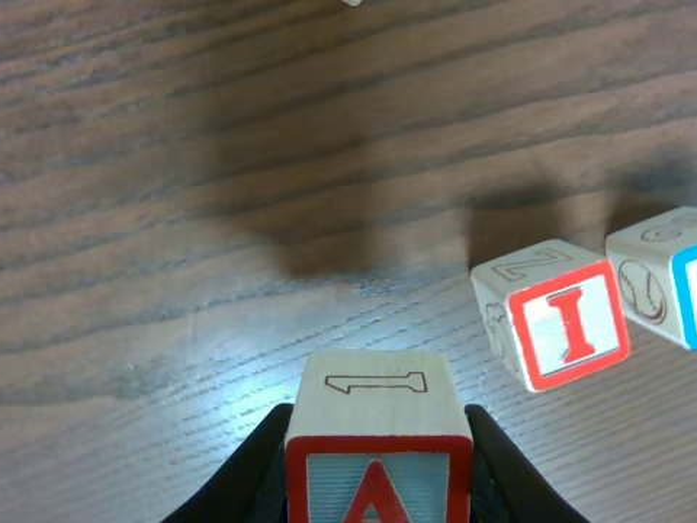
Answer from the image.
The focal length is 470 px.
**Give the depth of the spot at (456, 323) relative to the camera.**
That's 14.9 cm.

**Please verify whether the lens is less than 7 cm from the spot at (491, 241).**
no

**How far is the spot at (347, 368) from where the picture was taken?**
About 9.3 cm.

**Is the spot at (209, 340) less than 7 cm out from the lens?**
no

**In this picture, how far from the camera is the spot at (600, 375)?**
Looks like 15.7 cm.

**distance from camera to the spot at (584, 93)?**
About 13.7 cm.

**Along the viewing direction, how far away is the spot at (82, 392)?**
Maybe 14.6 cm.

